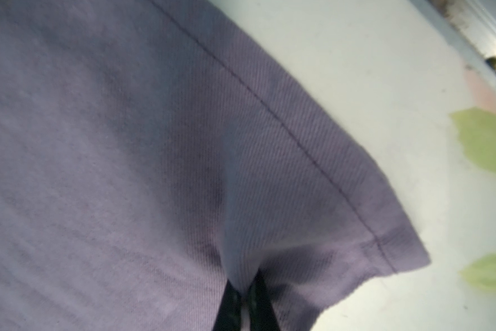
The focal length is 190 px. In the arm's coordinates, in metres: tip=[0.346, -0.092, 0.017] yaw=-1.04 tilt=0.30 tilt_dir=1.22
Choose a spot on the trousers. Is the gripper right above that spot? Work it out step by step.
Trousers: pixel (115, 139)
Spot straight below the gripper: (243, 267)
Gap right in the image ≈ -0.064 m
Gap up in the image ≈ 0.062 m
Image right, in the arm's axes = (cos(yaw), sin(yaw)) = (cos(-1.04), sin(-1.04)) = (0.506, -0.862)
Image up, in the arm's axes = (-sin(yaw), cos(yaw)) = (0.862, 0.506)
Move = gap right × image right + gap up × image up = -0.064 × (0.506, -0.862) + 0.062 × (0.862, 0.506) = (0.021, 0.087) m
Goal = tip + move = (0.346, -0.092) + (0.021, 0.087) = (0.367, -0.005) m
Distance to move = √(0.021² + 0.087²) = 0.089 m
Lined up (within 0.02 m)? 0.089 ≥ 0.02, so no
